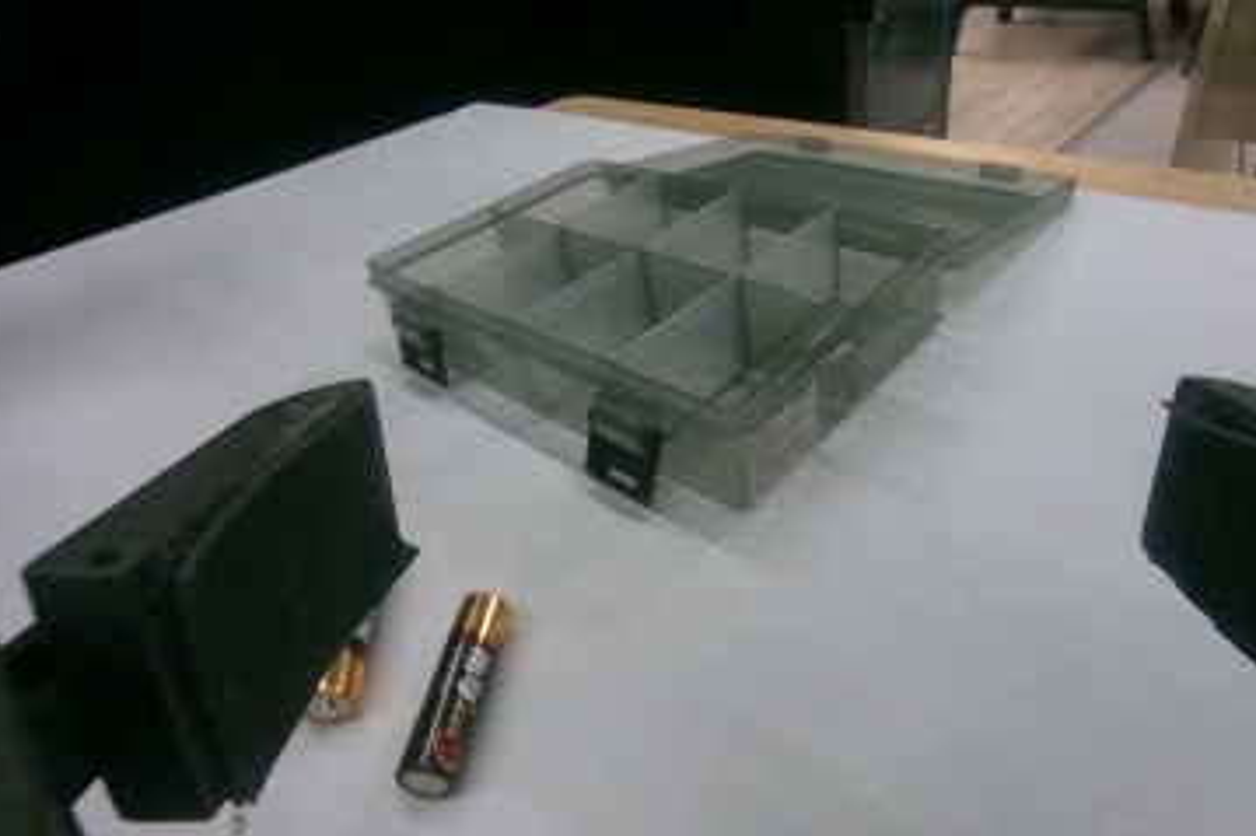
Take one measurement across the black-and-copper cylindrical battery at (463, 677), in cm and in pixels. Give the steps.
Real span ≈ 5.0 cm
Opposite edges: (421, 792), (495, 595)
Span in pixels = √((495 − 421)² + (792 − 595)²) = 210 px
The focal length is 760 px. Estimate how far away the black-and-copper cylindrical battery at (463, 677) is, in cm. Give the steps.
Depth = focal length × real span ÷ span in pixels = 760 × 5.0 ÷ 210 = 18.1 cm
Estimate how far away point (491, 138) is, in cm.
58.6
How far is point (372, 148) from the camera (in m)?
0.607
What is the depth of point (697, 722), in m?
0.179
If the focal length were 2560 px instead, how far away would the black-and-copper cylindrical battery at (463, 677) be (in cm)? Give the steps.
Depth = focal length × real span ÷ span in pixels = 2560 × 5.0 ÷ 210 = 61.0 cm
